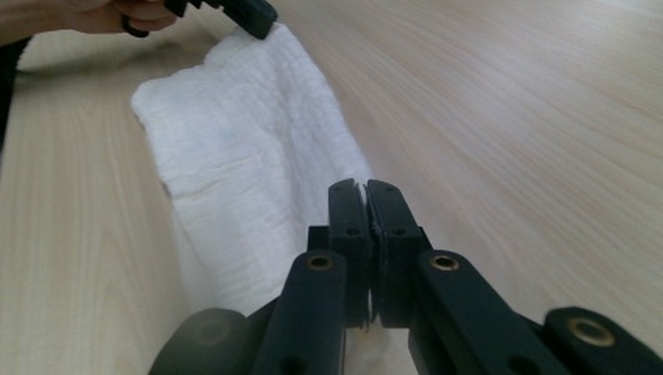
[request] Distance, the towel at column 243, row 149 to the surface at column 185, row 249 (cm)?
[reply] About 7.9cm
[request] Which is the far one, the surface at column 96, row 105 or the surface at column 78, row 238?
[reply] The surface at column 96, row 105
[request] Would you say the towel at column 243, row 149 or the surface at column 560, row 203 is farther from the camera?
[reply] The towel at column 243, row 149
